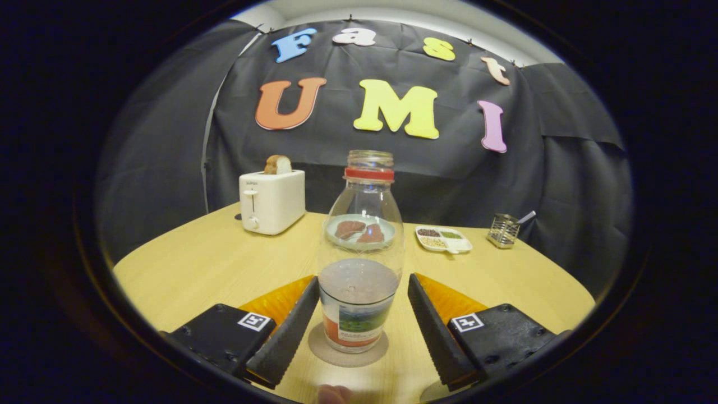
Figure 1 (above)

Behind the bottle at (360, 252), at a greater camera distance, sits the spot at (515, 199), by 59.2 centimetres.
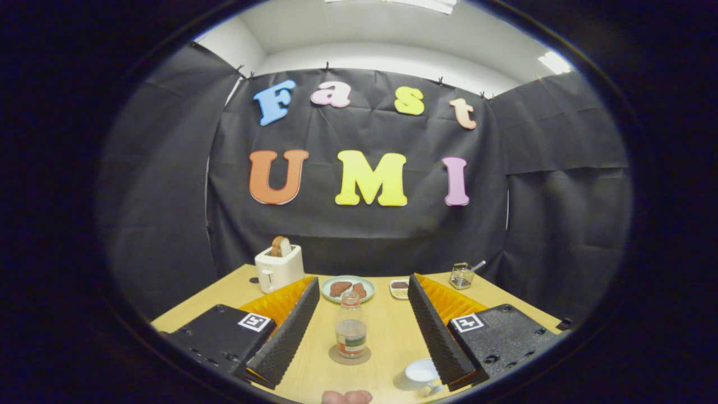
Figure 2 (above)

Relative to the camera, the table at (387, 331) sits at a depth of 38.7 centimetres.
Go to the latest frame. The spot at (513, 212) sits 86.5 centimetres from the camera.
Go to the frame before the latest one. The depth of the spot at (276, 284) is 25.9 centimetres.
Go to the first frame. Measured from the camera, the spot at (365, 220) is 10.6 centimetres away.
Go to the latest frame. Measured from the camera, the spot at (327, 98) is 83.9 centimetres away.
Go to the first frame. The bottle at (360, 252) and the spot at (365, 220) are 2.2 centimetres apart.
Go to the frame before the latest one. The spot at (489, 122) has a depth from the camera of 59.9 centimetres.
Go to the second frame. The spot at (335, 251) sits 81.5 centimetres from the camera.
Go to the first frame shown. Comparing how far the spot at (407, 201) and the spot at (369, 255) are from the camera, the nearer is the spot at (369, 255).
